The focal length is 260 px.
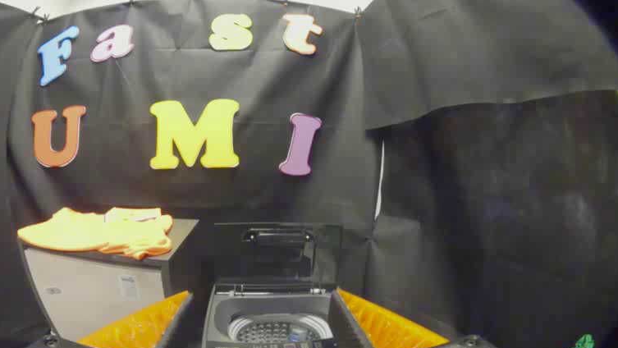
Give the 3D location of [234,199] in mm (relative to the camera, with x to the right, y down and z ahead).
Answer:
(-288, 110, 994)

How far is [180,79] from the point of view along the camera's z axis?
87.4cm

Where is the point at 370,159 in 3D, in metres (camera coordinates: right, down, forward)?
(0.254, -0.069, 1.066)

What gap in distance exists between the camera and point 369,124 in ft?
3.38

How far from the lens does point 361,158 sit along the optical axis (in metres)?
1.07

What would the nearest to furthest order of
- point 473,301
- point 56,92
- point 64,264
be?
point 64,264 → point 473,301 → point 56,92

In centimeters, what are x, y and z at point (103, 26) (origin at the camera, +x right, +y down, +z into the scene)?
(-88.4, -82.6, 72.7)

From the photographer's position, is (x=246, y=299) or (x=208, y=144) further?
(x=208, y=144)

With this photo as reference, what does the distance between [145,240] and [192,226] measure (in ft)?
0.62

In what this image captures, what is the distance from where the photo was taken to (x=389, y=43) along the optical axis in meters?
0.84

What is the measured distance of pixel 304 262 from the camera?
2.247 feet

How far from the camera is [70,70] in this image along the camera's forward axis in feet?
2.29

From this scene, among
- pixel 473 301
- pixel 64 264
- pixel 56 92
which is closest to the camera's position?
pixel 64 264

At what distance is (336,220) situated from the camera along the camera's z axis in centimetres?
109.5

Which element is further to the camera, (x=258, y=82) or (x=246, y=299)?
(x=258, y=82)

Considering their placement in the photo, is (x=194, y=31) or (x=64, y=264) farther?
(x=194, y=31)

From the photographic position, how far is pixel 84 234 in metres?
0.37

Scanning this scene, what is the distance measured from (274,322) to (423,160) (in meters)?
0.73

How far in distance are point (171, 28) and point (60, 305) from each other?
3.883ft

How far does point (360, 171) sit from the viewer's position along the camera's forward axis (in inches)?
42.36

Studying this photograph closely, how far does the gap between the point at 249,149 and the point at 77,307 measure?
0.84 m

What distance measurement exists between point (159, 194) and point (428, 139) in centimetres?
98.5

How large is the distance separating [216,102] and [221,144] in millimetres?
192
